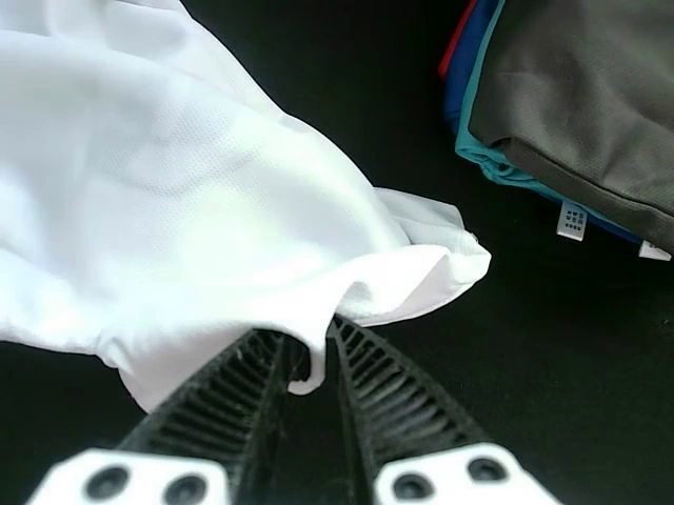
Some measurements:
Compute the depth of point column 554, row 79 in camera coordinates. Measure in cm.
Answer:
19.6 cm
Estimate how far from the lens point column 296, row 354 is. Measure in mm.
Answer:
122 mm
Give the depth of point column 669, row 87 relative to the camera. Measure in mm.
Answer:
204 mm
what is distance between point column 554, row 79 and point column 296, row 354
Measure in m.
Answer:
0.156 m
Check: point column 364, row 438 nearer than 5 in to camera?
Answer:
Yes
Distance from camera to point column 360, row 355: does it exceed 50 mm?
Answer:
Yes
